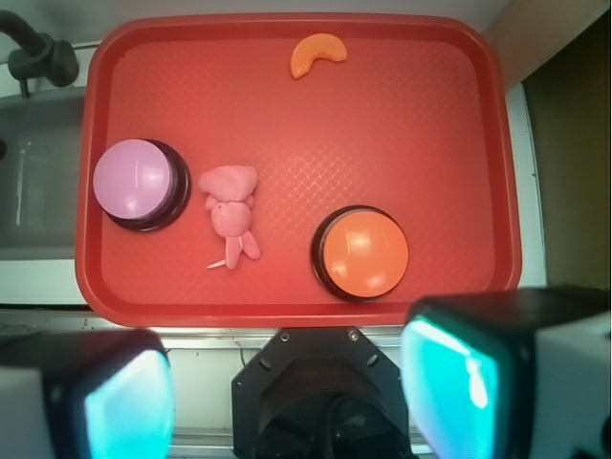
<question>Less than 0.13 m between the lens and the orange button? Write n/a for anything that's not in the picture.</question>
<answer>No</answer>
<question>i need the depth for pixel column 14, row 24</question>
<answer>Approx. 0.254 m</answer>
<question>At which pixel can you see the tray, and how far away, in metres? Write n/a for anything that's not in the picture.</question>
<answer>column 449, row 115, 0.315 m</answer>
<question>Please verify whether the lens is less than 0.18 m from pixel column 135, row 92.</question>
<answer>No</answer>
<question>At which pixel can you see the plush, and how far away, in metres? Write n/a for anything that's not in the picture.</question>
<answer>column 229, row 212, 0.269 m</answer>
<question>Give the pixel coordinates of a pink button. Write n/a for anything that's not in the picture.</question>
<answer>column 136, row 178</answer>
